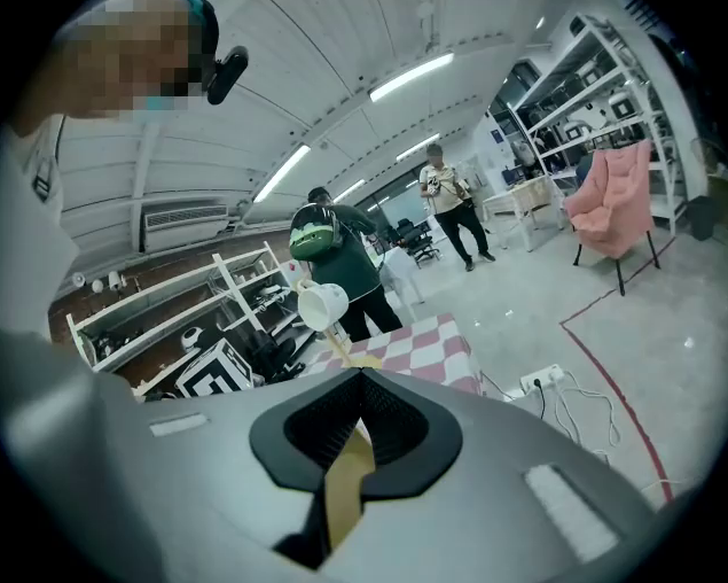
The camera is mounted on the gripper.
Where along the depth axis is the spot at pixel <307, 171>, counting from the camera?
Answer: 294 cm.
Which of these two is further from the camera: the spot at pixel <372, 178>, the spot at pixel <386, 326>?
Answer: The spot at pixel <372, 178>.
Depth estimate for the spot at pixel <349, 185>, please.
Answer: 404 cm.
